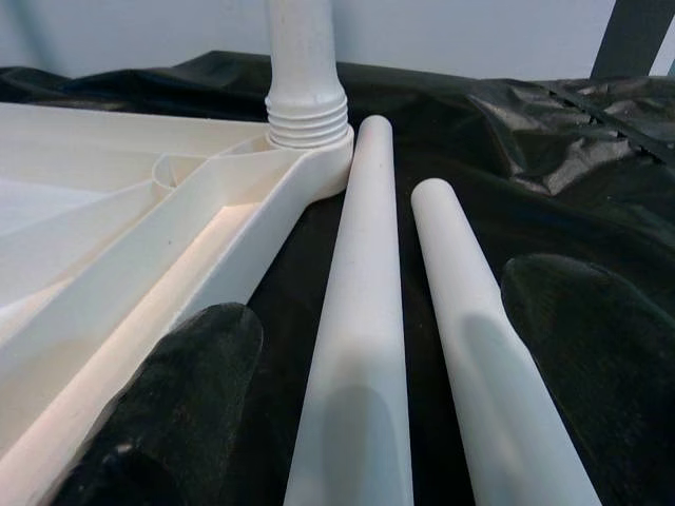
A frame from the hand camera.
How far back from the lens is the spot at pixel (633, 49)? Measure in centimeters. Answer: 36.3
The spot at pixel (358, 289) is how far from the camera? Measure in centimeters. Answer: 15.4
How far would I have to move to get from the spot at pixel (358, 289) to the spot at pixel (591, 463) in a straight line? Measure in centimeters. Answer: 9.5
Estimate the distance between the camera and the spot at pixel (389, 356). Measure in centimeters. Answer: 13.3
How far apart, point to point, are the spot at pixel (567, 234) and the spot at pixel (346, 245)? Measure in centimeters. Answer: 12.7
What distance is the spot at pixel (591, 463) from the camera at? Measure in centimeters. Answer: 6.8
